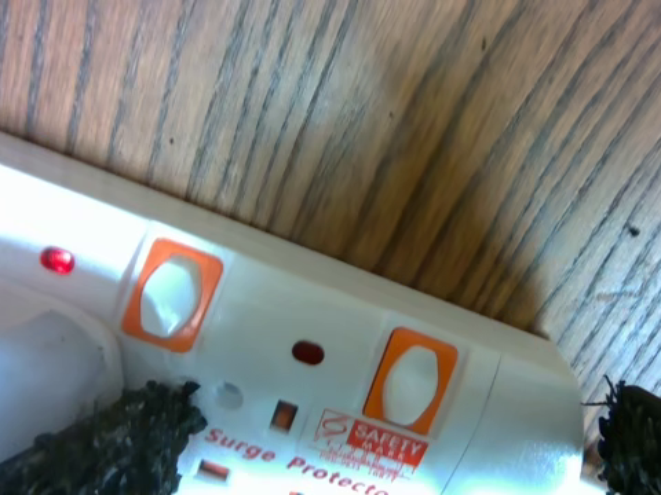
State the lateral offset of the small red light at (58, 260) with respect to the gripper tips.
left by 6.8 cm

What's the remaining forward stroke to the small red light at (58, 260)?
0.7 cm

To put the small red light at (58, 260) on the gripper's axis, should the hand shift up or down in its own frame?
up

